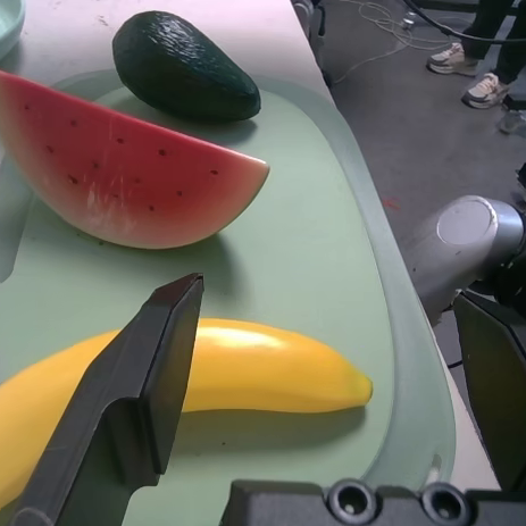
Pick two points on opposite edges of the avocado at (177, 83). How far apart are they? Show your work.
Real span ≈ 5.7 cm
Edge pixels: (156, 108), (212, 42)
Span in the image = √((212 - 156)² + (108 - 42)²) = 87 px
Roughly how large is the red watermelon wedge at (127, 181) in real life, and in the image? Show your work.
Real span ≈ 11.4 cm
Edge pixels: (0, 137), (234, 218)
Span in the image = √((234 - 0)² + (218 - 137)²) = 248 px
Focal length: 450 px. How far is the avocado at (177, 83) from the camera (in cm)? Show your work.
Distance from the camera = focal length × real span / span in the image = 450 × 5.7 / 87 = 29.5 cm
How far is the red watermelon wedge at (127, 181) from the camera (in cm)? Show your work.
Distance from the camera = focal length × real span / span in the image = 450 × 11.4 / 248 = 20.7 cm
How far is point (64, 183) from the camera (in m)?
0.212
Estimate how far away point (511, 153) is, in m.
1.691
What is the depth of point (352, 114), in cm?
177.2
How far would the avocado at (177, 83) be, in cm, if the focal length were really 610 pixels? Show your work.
Distance from the camera = focal length × real span / span in the image = 610 × 5.7 / 87 = 40.0 cm
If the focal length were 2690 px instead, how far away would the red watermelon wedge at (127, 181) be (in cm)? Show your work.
Distance from the camera = focal length × real span / span in the image = 2690 × 11.4 / 248 = 123.7 cm
